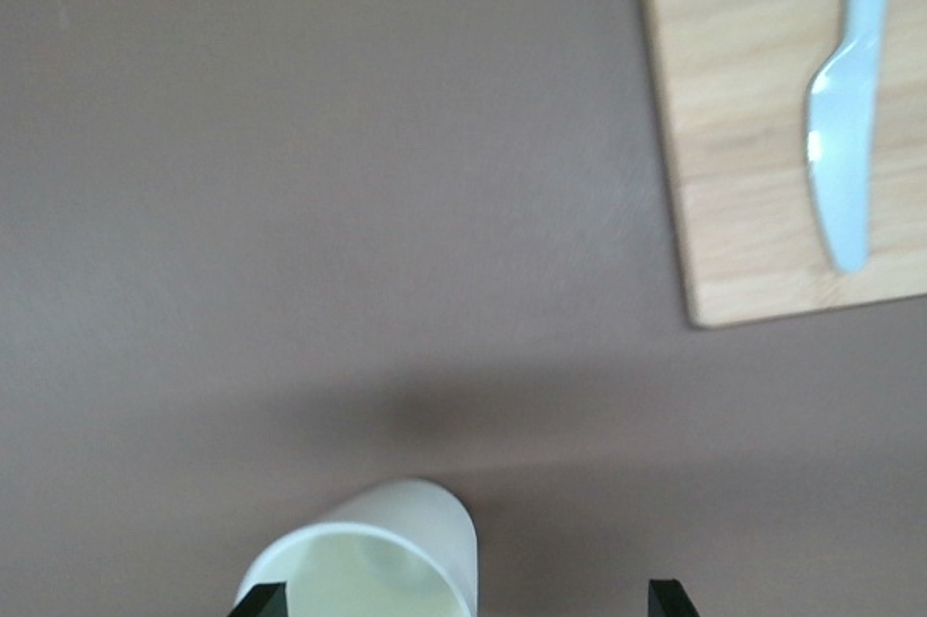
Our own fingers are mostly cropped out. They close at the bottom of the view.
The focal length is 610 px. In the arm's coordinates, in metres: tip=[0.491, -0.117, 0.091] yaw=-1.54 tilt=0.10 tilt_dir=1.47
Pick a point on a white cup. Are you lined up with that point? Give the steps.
White cup: pixel (380, 576)
Spot straight below the gripper: (500, 487)
Gap right in the picture ≈ -0.052 m
Gap up in the picture ≈ -0.038 m
Picture right, in the arm's axes = (cos(yaw), sin(yaw)) = (cos(-1.54), sin(-1.54)) = (0.031, -1.000)
Picture up, in the arm's axes = (-sin(yaw), cos(yaw)) = (1.000, 0.031)
Move = gap right × picture right + gap up × picture up = -0.052 × (0.031, -1.000) + (-0.038) × (1.000, 0.031) = (-0.040, 0.051) m
New position = tip + move = (0.491, -0.117) + (-0.040, 0.051) = (0.451, -0.066) m
Distance to move = √((-0.040)² + 0.051²) = 0.065 m
Lined up (within 0.02 m)? 0.065 ≥ 0.02, so no
